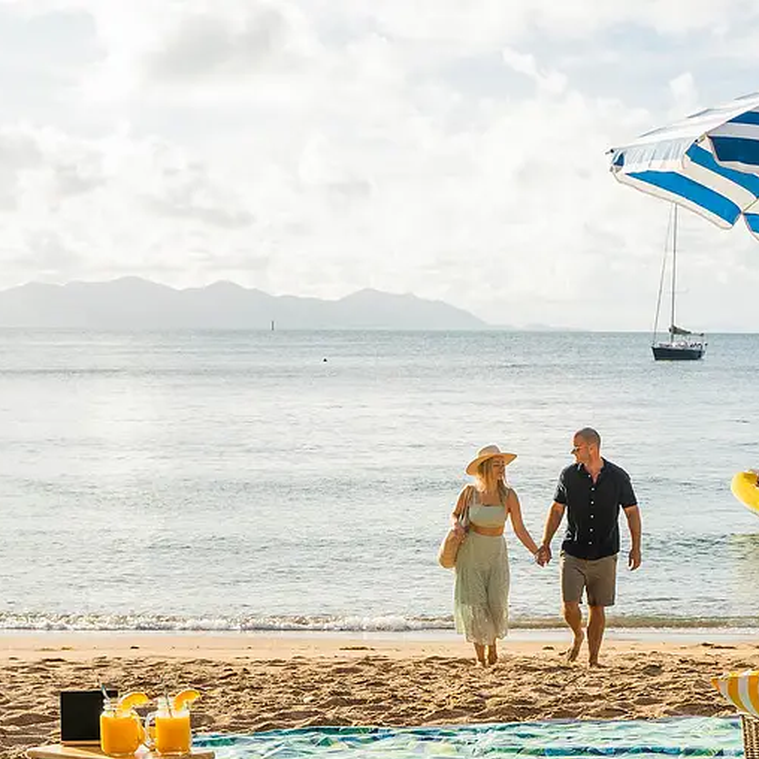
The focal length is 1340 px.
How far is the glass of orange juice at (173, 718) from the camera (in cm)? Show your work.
Edge pixels: (182, 690), (170, 755)
True size ≈ 24.0 cm
Size in the image = √((182 − 170)² + (755 − 690)²) = 66 px
Distance = focal length × true size ÷ size in the image = 1340 × 24.0 ÷ 66 = 487.3 cm
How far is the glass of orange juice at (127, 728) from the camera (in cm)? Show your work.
Edge pixels: (126, 694), (126, 757)
True size ≈ 22.9 cm
Size in the image = 757 − 694 = 63 px
Distance = focal length × true size ÷ size in the image = 1340 × 22.9 ÷ 63 = 487.1 cm
